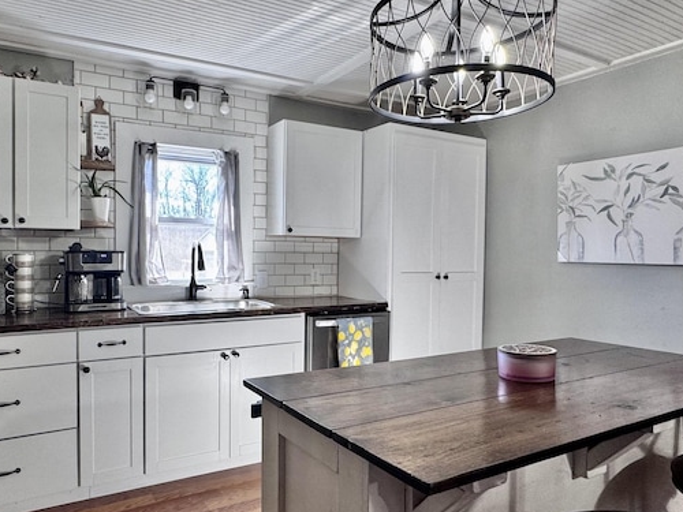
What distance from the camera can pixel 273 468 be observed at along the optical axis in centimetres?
156

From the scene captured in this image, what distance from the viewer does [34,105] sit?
2670 millimetres

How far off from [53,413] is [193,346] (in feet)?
2.40

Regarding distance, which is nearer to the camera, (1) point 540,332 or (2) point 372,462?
(2) point 372,462

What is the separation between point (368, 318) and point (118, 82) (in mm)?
2196

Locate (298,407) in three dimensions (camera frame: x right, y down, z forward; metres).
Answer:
(-0.12, 0.41, 1.38)

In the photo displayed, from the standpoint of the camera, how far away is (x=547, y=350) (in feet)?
5.72

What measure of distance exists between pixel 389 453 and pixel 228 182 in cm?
277

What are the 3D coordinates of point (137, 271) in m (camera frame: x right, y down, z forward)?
(-1.31, 0.10, 3.23)

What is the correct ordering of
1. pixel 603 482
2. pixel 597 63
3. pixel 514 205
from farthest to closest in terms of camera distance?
pixel 514 205
pixel 597 63
pixel 603 482

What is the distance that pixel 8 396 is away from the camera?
93.2 inches

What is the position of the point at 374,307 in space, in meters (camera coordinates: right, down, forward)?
(0.22, 0.35, 3.43)

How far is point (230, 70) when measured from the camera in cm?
326

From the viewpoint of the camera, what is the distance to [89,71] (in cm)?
309

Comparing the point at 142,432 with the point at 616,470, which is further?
the point at 142,432

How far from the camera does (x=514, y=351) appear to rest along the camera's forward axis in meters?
1.73

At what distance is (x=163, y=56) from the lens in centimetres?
301

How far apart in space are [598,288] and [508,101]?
167cm

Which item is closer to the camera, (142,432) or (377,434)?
(377,434)

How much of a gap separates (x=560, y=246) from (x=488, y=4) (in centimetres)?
239

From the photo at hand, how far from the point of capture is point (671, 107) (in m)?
2.95

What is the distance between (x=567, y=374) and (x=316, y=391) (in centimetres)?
90

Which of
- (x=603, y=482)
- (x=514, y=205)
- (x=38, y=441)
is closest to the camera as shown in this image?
(x=603, y=482)
